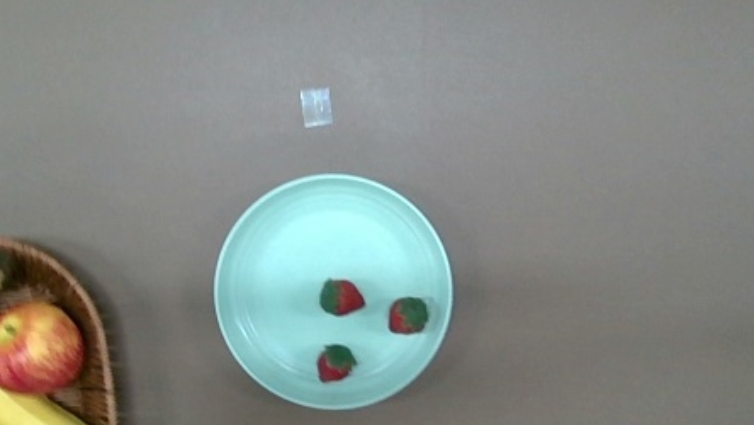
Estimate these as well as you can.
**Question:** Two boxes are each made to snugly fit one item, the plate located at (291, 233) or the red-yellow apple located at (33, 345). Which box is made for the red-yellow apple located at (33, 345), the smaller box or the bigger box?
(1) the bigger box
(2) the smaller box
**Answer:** (2)

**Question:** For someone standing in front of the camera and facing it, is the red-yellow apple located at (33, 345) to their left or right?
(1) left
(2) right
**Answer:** (2)

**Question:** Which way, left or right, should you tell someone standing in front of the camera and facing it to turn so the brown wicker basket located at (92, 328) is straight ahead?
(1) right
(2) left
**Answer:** (1)

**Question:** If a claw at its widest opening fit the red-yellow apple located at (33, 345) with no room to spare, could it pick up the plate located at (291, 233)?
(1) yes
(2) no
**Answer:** (2)

